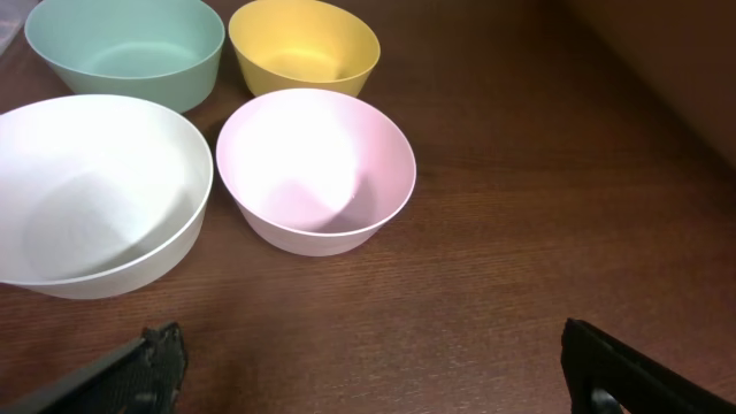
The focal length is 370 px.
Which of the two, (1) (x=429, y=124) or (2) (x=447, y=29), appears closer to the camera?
(1) (x=429, y=124)

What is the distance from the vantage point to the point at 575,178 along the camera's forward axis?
13.67 inches

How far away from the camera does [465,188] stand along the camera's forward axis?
12.12 inches

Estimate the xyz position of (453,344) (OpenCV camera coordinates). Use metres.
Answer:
(0.054, 0.084, 0.226)

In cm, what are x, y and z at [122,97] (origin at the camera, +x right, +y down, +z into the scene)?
(-14.1, -6.3, 21.5)

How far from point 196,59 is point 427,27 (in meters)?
0.279

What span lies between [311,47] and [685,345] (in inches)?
15.24

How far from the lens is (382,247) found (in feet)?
0.839

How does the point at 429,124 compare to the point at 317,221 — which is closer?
the point at 317,221

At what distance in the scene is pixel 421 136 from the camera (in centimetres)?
33.4

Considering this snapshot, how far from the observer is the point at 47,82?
0.278 meters

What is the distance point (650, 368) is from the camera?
6.8 cm

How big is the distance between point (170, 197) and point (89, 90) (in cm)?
8.5

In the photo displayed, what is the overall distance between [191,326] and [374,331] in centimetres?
10.2

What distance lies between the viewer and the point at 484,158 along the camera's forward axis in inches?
13.20

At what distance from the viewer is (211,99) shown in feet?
0.998

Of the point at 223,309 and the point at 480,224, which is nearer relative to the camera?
the point at 223,309

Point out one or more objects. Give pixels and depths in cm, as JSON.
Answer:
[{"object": "white bowl", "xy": [98, 190], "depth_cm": 23.3}, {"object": "pink bowl", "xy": [316, 167], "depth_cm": 28.0}, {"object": "teal bowl", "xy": [128, 47], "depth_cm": 30.7}, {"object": "yellow bowl", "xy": [305, 47], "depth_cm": 35.5}]
